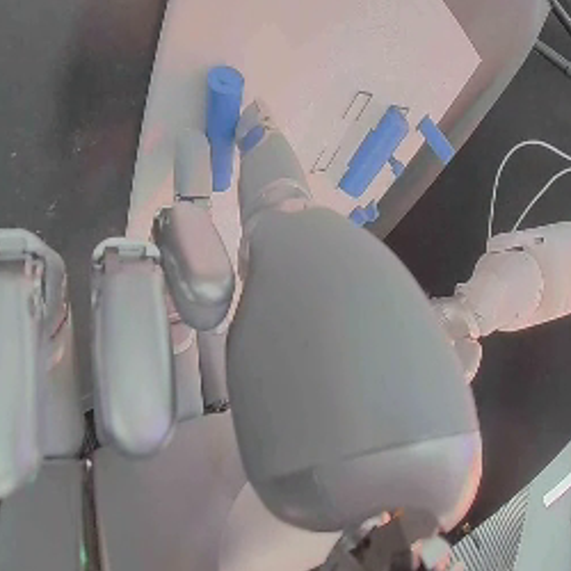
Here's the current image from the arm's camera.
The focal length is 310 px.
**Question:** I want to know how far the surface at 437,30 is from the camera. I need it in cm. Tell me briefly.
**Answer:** The z-distance from the camera to the surface at 437,30 is 18.8 cm.

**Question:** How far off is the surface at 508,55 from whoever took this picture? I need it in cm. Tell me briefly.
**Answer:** The estimated depth of the surface at 508,55 from the camera is 38.4 cm.

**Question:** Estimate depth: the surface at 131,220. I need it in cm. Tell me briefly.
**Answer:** The surface at 131,220 sits 14.1 cm from the camera.

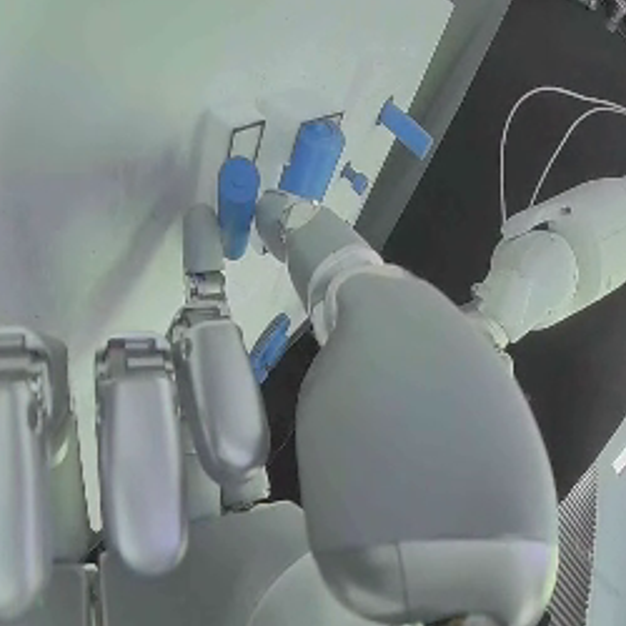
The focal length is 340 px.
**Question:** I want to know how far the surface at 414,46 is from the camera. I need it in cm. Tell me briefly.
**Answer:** The z-distance from the camera to the surface at 414,46 is 23.8 cm.

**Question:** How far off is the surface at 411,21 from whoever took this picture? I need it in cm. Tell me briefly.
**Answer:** The estimated depth of the surface at 411,21 from the camera is 20.9 cm.

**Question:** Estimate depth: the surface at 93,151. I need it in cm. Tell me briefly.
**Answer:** The surface at 93,151 sits 8.2 cm from the camera.

